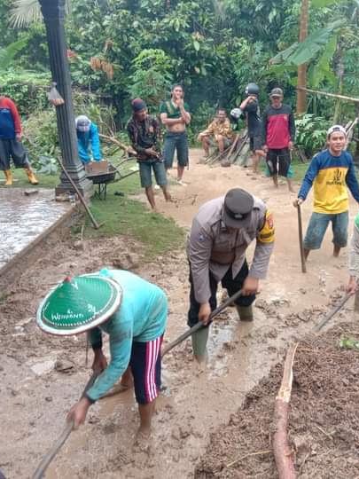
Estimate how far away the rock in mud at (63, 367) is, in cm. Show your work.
Edge pixels: (54, 366), (74, 366)
Real span ~ 15.9 cm
Span in the image = 74 - 54 = 20 px
Focal length ~ 470 px
Distance = focal length * real span / span in the image = 470 * 15.9 / 20 = 373.6 cm
